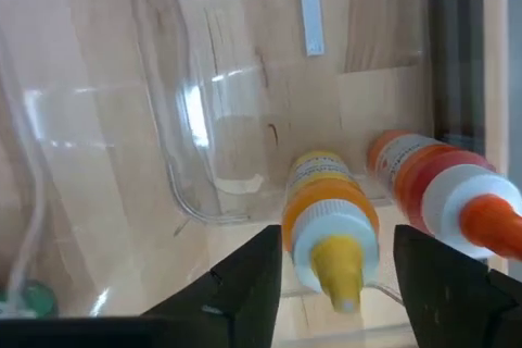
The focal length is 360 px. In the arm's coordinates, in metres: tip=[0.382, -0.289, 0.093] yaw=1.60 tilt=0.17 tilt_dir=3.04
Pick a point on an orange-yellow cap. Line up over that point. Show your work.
Orange-yellow cap: at (495, 228)
Where the gripper would land: (345, 245)
Error right in the picture: about 0.039 m
Error up in the picture: about 0.009 m
Picture right, in the arm's axes = (cos(yaw), sin(yaw)) = (cos(1.60), sin(1.60)) = (-0.029, 1.000)
Picture up, in the arm's axes = (-sin(yaw), cos(yaw)) = (-1.000, -0.029)
Move = error right * picture right + error up * picture up = 0.039 * (-0.029, 1.000) + 0.009 * (-1.000, -0.029) = (-0.010, 0.039) m
Target = tip + move = (0.382, -0.289) + (-0.010, 0.039) = (0.372, -0.250) m
Length of the move = sqrt((-0.010)^2 + 0.039^2) = 0.040 m
Lined up before moving (within 0.02 m)? 0.040 >= 0.02, so no
